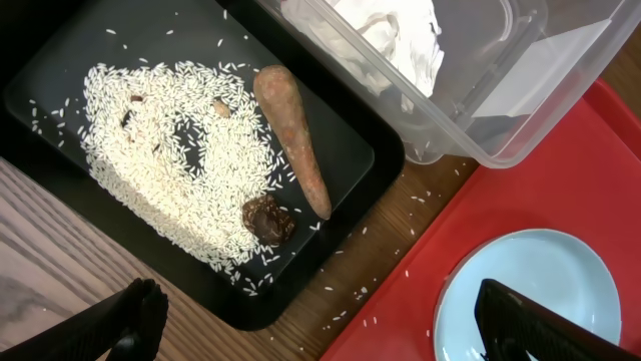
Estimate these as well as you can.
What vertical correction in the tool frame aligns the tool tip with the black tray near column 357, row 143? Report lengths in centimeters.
The TCP, moving up or down in the end effector's frame to center on the black tray near column 357, row 143, needs to go 2.1 cm down.

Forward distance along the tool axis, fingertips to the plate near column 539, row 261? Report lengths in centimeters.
Along the tool axis, the plate near column 539, row 261 sits beyond the tool tip by 17.4 cm.

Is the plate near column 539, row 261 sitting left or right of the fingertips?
To bring the tool in line with the plate near column 539, row 261, nudge it right.

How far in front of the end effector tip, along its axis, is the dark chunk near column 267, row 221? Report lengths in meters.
The dark chunk near column 267, row 221 lies ahead of the gripper tips, along the gripper axis, by 0.137 m.

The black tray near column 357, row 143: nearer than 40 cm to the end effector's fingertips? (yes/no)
Yes.

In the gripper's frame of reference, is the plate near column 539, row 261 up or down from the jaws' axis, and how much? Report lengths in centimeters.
The gripper's vertical error to the plate near column 539, row 261, expressed in its own frame, is 13.3 cm down.

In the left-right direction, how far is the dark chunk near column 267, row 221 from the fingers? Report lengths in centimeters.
Lining my fingers up with the dark chunk near column 267, row 221 takes a sideways move of 4.0 cm left.

